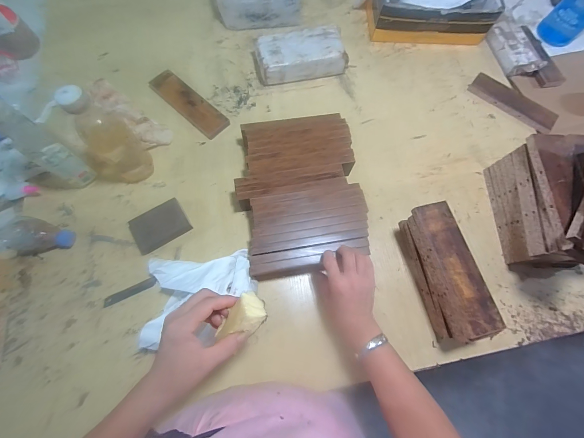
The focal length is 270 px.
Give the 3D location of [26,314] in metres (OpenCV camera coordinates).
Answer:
(-0.483, 0.174, 0.491)

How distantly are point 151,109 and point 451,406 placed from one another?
5.068 feet

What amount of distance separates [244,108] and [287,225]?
338 millimetres

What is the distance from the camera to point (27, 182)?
1.832 feet

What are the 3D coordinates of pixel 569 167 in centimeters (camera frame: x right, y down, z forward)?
(46.6, -8.6, 45.2)

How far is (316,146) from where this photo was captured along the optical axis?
1.782 ft

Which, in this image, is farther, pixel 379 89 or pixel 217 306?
pixel 379 89

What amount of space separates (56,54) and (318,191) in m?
0.747

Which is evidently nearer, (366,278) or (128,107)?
(366,278)

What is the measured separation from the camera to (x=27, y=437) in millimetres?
431

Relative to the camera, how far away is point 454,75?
2.279 ft

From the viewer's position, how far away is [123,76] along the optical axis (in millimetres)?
660

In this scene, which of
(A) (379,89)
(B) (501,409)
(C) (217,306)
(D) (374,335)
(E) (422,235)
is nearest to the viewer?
(C) (217,306)

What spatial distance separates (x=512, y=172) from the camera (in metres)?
0.538

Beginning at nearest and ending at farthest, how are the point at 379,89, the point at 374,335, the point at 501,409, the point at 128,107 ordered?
the point at 374,335, the point at 128,107, the point at 379,89, the point at 501,409

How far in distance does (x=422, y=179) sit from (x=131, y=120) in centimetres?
66.6

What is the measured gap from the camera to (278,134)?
1.794 ft

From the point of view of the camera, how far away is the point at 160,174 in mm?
584

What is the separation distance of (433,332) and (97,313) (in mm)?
618

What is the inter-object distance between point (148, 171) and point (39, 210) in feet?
0.722

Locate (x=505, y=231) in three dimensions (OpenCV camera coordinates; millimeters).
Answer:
(438, 25, 553)

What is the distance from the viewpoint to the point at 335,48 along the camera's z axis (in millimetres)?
628

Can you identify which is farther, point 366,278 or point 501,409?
point 501,409
